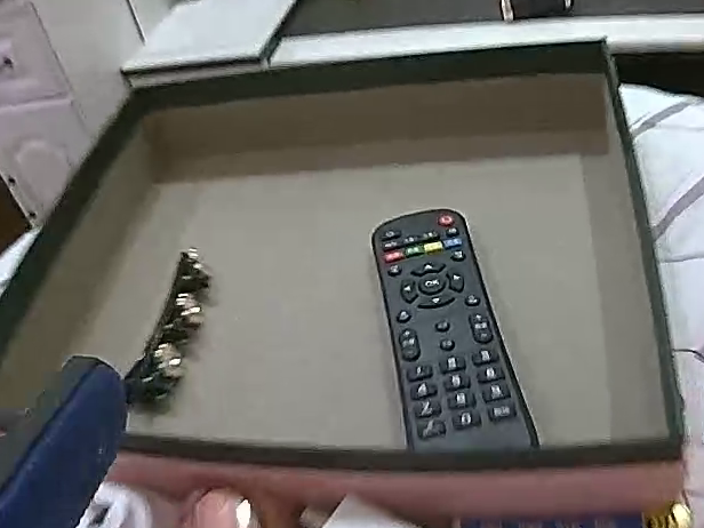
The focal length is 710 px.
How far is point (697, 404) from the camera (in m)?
0.246
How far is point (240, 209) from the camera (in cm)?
38.4
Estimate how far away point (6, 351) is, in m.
0.274
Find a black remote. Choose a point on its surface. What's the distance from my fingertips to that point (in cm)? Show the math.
Where the fingertips would meet: at (421, 361), depth: about 12.9 cm
Black remote: at (462, 397), depth: about 24.7 cm
Ahead = object depth - fingertip depth = 24.7 - 12.9 = 11.8 cm
Right of the fingertips: about 1.6 cm
Down from the fingertips: about 4.7 cm
Straight-line distance = sqrt(ahead^2 + right^2 + down^2) = sqrt(11.8^2 + 1.6^2 + 4.7^2) = 12.8 cm
